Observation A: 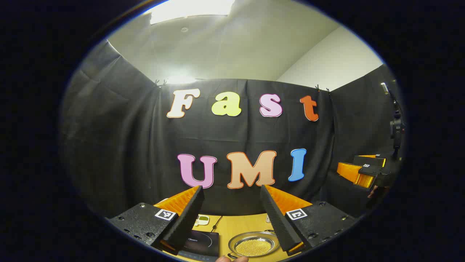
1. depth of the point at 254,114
31.7 in or so.
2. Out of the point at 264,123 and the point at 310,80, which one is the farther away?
The point at 310,80 is the more distant one.
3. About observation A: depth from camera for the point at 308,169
28.6 in from the camera.
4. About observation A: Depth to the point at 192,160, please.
Around 29.9 in.
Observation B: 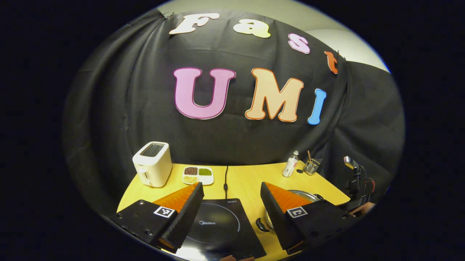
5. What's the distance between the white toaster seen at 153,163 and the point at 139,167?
That's roughly 2.9 in.
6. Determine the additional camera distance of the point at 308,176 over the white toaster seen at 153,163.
It's 9.2 in farther away.
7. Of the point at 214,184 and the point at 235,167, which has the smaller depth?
The point at 214,184 is the nearer one.
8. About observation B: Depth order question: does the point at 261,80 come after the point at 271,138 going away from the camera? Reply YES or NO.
NO.
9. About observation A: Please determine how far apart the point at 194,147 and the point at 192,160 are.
I get 4.2 in.
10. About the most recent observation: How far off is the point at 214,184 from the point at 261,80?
It comes to 23.5 in.
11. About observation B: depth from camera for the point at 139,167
It's 13.0 in away.
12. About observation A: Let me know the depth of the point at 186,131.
31.9 in.
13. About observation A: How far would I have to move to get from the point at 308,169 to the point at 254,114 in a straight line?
My estimate is 25.7 in.
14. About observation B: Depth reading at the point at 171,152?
I'd say 24.1 in.
